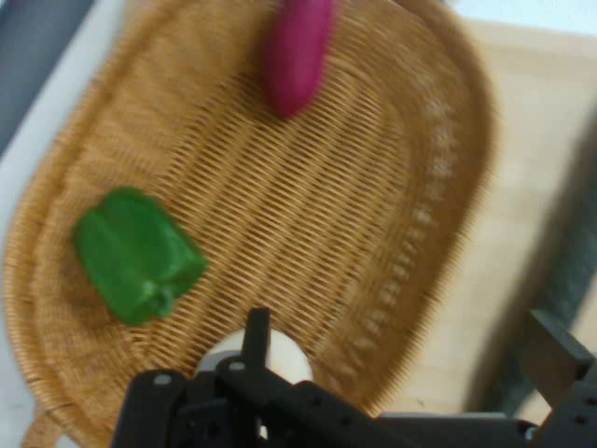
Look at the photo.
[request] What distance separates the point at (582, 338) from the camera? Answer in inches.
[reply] 16.3 in
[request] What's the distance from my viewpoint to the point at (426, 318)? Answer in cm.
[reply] 34.1 cm
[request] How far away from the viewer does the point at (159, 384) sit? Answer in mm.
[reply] 122 mm
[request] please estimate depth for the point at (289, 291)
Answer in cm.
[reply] 40.7 cm
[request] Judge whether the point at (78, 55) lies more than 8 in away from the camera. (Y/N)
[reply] Y
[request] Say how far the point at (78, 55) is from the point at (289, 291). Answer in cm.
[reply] 24.8 cm
